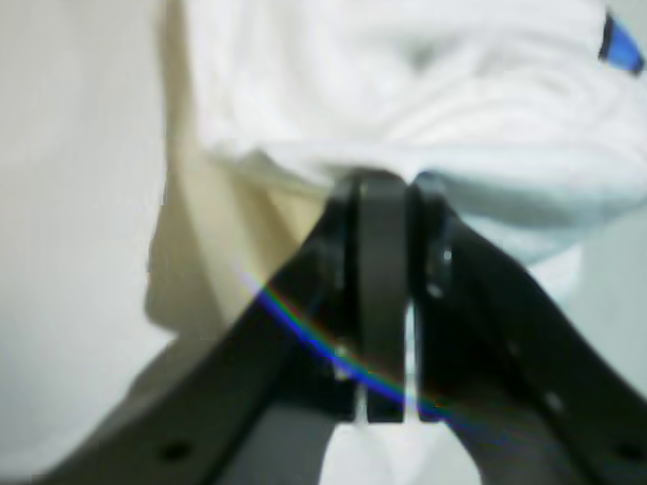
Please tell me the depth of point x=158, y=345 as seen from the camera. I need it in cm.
21.0
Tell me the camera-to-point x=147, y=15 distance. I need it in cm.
22.7
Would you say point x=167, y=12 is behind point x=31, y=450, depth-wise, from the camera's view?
yes
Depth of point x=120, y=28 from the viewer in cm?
22.3
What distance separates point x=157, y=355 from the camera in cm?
20.9
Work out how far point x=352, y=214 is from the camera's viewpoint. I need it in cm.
10.2
